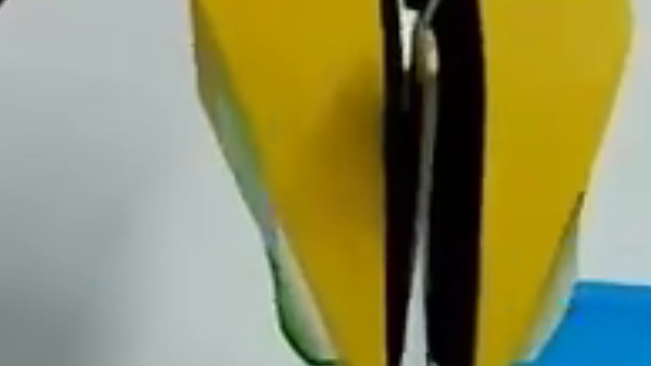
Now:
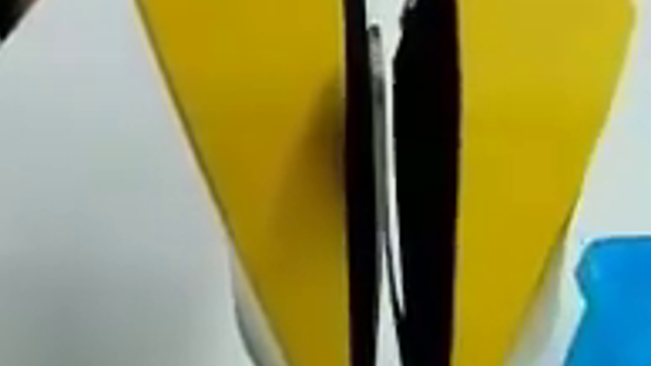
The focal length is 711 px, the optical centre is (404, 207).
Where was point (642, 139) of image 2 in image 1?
hidden
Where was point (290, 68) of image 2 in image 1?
moved
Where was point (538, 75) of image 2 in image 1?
moved
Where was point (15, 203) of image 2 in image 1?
out of view
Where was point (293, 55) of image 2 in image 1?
moved
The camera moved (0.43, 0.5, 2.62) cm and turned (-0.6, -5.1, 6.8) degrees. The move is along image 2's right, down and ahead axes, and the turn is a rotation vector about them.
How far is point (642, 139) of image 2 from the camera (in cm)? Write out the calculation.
Same point in image 1: hidden, so can't triangulate
Depth ~ 33.0 cm
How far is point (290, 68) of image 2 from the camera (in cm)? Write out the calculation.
Same point in image 1: it moved, so can't triangulate
Depth ~ 6.7 cm
